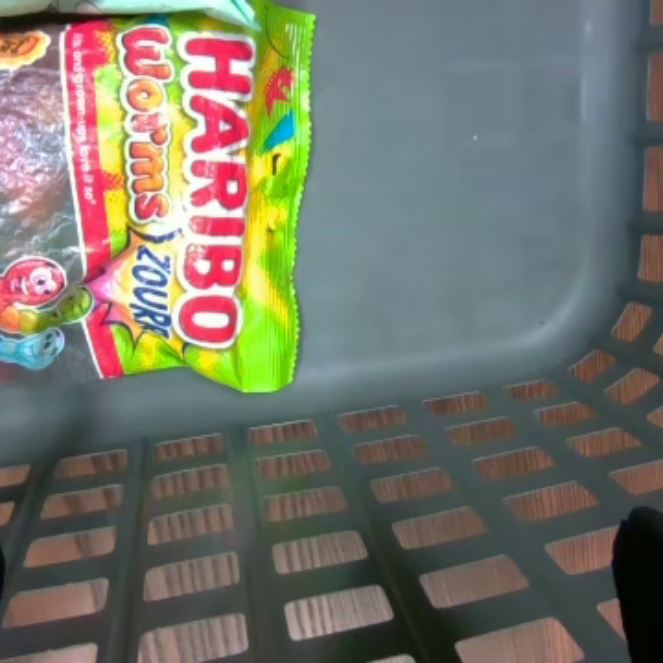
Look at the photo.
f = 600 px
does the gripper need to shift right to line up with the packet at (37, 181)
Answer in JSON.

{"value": false}

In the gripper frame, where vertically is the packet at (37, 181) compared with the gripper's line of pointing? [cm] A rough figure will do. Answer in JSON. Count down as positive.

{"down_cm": -3}

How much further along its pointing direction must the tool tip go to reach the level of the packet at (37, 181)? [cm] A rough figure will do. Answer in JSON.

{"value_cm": 12}

